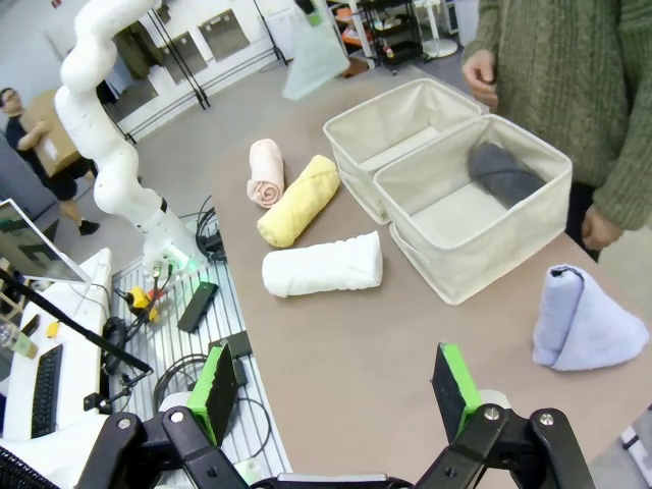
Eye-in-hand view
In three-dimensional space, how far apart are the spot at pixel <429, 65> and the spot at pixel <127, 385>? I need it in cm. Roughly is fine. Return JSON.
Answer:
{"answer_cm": 311}
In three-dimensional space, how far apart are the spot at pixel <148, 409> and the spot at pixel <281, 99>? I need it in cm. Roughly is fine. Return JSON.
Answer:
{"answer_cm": 302}
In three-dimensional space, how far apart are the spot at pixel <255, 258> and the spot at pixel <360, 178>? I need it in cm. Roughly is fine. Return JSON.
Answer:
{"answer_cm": 29}
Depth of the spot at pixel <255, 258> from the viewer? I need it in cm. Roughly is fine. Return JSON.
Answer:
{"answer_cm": 79}
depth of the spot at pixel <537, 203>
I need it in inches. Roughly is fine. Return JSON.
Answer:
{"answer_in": 19}
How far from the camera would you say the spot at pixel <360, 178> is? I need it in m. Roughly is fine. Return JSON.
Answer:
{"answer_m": 0.68}
